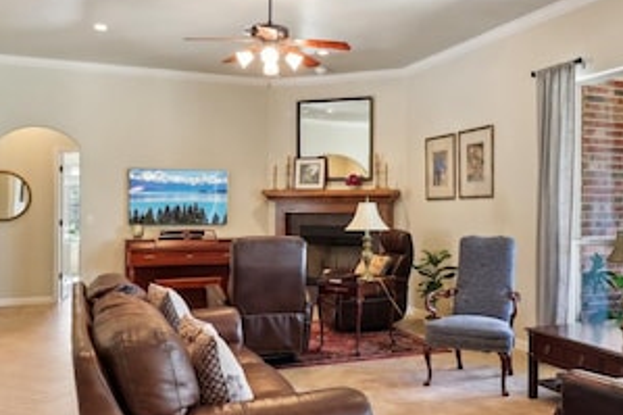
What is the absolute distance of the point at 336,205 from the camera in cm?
781

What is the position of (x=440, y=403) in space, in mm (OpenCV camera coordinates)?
(839, 1263, 4043)

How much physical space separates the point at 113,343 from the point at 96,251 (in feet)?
19.6

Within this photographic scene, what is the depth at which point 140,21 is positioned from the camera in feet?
19.2

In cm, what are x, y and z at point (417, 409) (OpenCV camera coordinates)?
(67, 126, 393)

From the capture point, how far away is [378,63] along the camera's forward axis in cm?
737

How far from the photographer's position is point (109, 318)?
238 centimetres

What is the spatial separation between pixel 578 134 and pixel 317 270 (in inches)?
148

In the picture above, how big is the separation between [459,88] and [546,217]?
6.68 feet

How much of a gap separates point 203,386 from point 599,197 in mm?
3847

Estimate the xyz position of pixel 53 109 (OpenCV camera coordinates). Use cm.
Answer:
(-290, -111, 755)

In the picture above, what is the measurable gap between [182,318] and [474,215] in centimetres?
410

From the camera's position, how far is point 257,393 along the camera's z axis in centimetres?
284

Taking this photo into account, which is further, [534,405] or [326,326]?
[326,326]

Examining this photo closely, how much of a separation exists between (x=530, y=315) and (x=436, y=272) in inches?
50.3

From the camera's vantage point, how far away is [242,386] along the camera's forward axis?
7.39ft

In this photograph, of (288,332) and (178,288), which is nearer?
(288,332)

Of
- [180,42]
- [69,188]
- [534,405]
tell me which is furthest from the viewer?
[69,188]

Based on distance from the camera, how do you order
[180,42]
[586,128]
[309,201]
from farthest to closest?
1. [309,201]
2. [180,42]
3. [586,128]

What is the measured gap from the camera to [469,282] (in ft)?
16.4

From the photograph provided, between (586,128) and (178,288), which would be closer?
(586,128)

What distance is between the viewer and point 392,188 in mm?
7637

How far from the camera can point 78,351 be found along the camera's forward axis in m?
2.08
